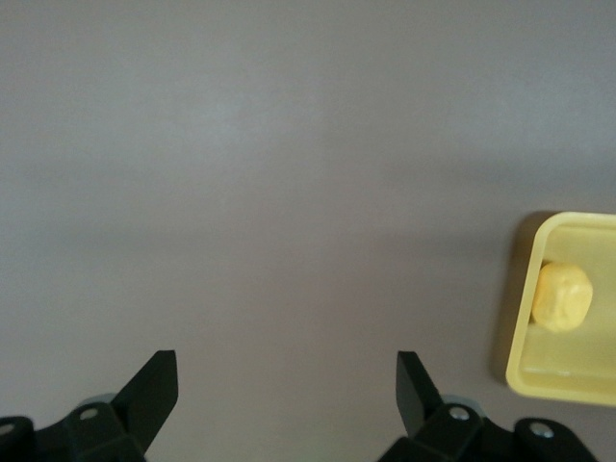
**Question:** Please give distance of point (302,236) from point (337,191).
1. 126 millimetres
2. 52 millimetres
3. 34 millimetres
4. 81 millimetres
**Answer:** 4.

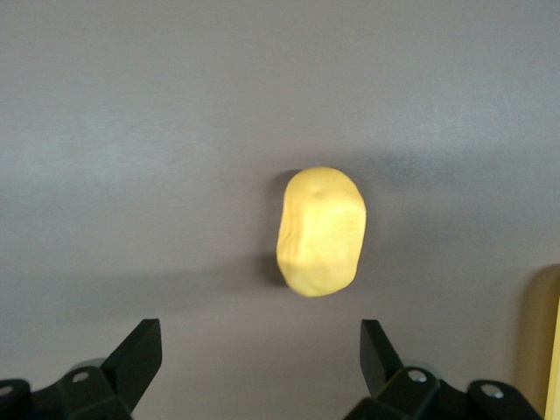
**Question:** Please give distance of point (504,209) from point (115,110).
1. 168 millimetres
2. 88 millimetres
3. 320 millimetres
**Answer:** 3.

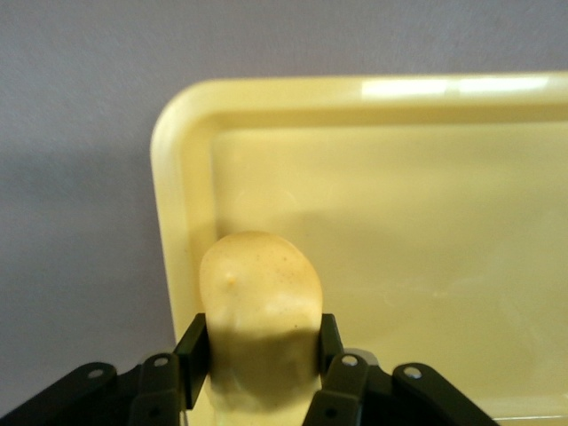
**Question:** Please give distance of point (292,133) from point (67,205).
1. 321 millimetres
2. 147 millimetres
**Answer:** 2.

